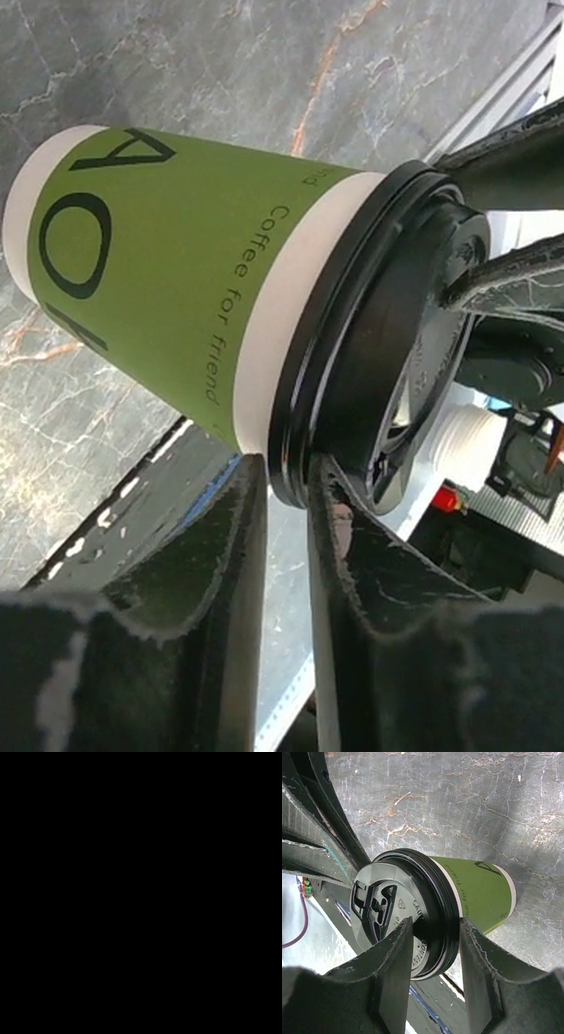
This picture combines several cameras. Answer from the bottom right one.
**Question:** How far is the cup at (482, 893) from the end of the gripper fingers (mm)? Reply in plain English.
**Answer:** Right now, the cup at (482, 893) is 48 mm from the gripper tips.

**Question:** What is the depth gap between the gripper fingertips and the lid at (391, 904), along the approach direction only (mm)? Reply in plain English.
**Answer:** Projected onto the approach axis, the distance from the fingertips to the lid at (391, 904) comes to 11 mm.

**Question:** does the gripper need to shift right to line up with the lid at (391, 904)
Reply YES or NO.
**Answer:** NO

